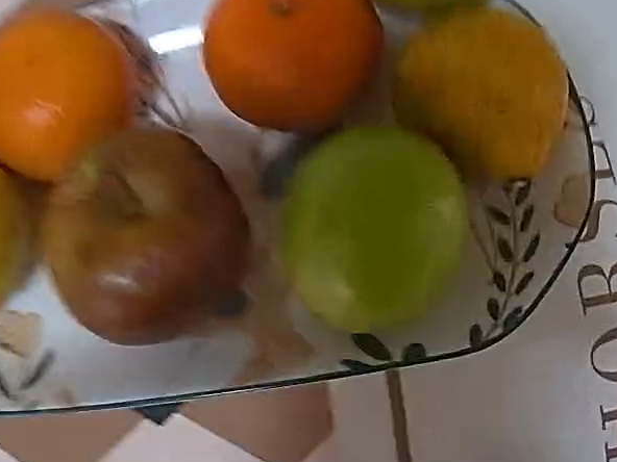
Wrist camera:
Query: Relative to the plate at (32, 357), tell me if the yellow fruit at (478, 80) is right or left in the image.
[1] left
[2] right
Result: [2] right
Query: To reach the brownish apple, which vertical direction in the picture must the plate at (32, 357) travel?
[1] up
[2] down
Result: [1] up
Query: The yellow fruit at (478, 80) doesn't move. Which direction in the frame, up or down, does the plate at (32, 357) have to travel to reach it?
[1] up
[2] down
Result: [1] up
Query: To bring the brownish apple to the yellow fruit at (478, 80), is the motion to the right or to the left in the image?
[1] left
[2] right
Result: [2] right
